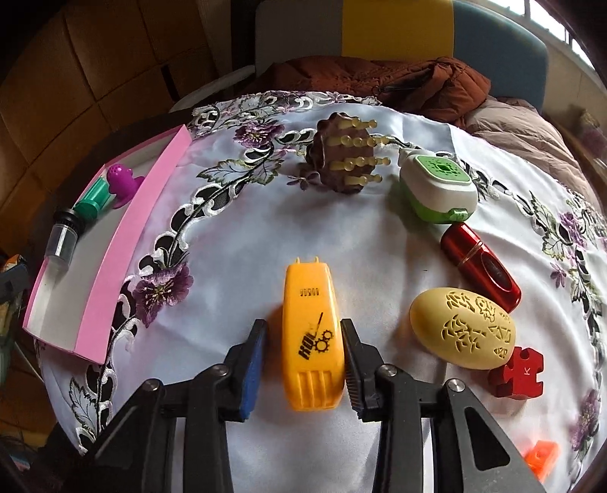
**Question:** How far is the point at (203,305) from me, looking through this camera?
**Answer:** 13.7 centimetres

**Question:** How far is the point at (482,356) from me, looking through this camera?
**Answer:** 8.7 centimetres

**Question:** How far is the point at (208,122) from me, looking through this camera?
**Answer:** 29.3 centimetres

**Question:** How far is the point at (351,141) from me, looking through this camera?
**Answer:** 14.0 centimetres

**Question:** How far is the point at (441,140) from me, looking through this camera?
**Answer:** 21.1 centimetres

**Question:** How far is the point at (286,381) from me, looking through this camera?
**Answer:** 8.6 centimetres

